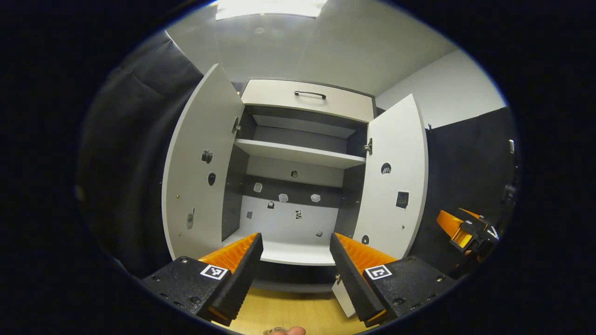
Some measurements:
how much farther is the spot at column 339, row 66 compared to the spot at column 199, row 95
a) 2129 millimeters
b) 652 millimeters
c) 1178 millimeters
c)

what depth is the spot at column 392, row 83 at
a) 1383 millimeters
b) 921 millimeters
a)

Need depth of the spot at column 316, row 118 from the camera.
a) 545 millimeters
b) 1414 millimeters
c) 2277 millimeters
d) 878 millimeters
a)

